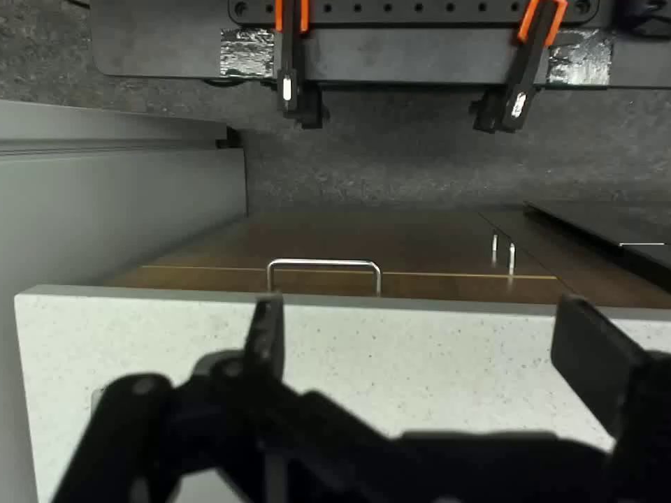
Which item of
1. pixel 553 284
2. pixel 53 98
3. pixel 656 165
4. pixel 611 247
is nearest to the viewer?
pixel 553 284

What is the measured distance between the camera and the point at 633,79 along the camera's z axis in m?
0.42

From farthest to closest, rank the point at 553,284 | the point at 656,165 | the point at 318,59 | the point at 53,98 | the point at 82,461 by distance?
the point at 53,98 → the point at 656,165 → the point at 553,284 → the point at 318,59 → the point at 82,461

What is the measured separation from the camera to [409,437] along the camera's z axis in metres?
0.10

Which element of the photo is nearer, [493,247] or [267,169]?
[493,247]

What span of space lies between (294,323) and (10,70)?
116.2cm

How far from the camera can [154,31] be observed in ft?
1.44

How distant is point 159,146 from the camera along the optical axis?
737 mm

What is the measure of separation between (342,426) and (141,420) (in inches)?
1.53

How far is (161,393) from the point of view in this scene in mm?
105

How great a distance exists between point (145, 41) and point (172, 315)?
0.795 feet

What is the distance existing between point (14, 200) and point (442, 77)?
0.38m

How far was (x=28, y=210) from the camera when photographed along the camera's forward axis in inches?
17.59

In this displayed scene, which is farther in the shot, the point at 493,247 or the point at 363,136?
the point at 363,136

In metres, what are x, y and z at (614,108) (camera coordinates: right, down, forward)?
(0.562, -0.289, 1.058)

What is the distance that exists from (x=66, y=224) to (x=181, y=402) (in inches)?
17.91

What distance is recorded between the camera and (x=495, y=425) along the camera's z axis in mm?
360

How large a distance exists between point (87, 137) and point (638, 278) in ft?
1.90

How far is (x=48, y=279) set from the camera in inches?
18.39

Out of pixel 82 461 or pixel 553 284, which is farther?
pixel 553 284

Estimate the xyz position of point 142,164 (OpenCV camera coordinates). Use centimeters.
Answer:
(-24.9, -11.2, 65.4)

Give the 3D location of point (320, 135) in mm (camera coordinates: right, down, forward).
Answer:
(-33, -249, 1106)

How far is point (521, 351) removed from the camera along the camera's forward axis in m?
0.35
